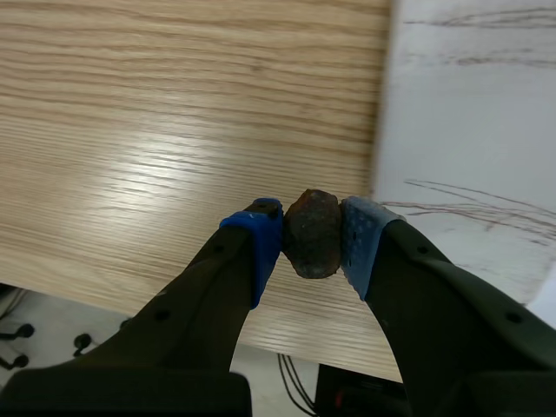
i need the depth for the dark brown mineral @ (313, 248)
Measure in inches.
5.1
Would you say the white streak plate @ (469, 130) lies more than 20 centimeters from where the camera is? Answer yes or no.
No.
